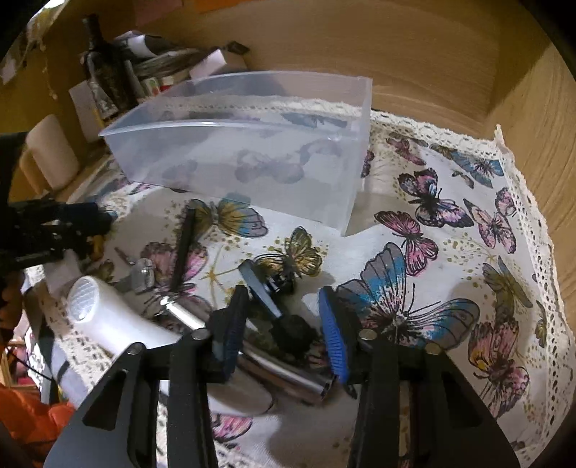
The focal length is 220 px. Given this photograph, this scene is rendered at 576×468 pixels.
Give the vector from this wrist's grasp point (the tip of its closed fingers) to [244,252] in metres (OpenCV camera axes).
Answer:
(-0.027, -0.027, 0.018)

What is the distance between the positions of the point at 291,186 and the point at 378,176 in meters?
0.096

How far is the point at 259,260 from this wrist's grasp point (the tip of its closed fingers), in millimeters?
31

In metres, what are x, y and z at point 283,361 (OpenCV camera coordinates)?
(0.001, 0.064, 0.105)

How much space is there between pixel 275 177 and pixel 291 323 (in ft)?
0.289

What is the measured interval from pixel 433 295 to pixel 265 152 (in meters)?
0.138

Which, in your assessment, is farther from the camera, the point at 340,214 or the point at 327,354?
the point at 340,214

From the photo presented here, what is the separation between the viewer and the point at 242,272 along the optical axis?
12.4cm

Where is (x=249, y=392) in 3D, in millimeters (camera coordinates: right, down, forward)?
(-15, 68, 81)

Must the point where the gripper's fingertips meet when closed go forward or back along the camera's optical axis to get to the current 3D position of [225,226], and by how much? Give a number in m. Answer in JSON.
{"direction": "forward", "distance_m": 0.032}

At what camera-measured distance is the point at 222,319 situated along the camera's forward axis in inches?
3.35

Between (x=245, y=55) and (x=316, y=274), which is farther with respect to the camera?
(x=245, y=55)

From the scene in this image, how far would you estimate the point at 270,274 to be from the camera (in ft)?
0.449

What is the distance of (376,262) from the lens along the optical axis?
135 mm

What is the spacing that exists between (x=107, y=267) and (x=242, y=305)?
5.46 inches

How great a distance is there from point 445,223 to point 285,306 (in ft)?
0.483

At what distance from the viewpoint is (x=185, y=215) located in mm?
171

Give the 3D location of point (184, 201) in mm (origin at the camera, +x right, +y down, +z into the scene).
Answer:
(-87, -33, 182)

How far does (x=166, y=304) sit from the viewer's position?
0.111 meters

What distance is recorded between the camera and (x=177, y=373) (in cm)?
5.4

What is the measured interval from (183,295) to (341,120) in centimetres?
27.1

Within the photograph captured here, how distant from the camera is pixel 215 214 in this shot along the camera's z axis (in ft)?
0.554

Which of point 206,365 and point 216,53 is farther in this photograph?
point 216,53

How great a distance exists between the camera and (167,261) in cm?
14.7

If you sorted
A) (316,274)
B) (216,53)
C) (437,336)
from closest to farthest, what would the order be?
(437,336) < (316,274) < (216,53)

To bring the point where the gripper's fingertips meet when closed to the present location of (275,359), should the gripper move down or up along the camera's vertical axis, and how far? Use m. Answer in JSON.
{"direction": "down", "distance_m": 0.021}

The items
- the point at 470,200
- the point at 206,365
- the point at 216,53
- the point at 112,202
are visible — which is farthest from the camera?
the point at 216,53
